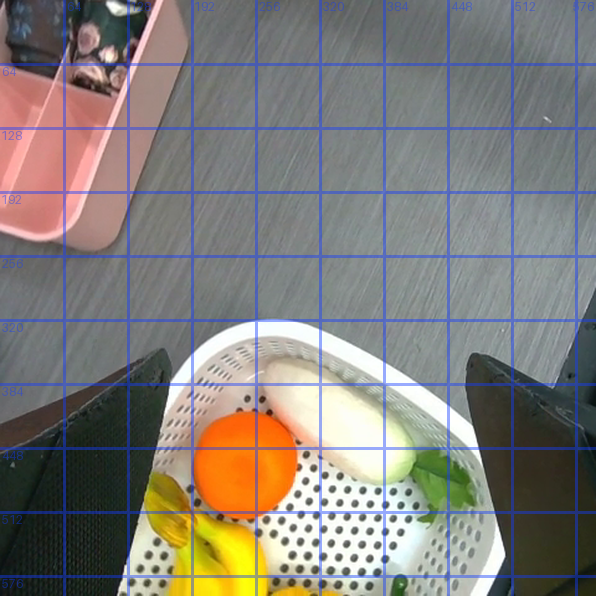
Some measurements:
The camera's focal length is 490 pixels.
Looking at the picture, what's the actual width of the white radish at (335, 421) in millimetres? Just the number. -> 52
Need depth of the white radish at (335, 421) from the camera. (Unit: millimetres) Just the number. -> 343
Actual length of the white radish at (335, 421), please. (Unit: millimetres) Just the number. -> 130
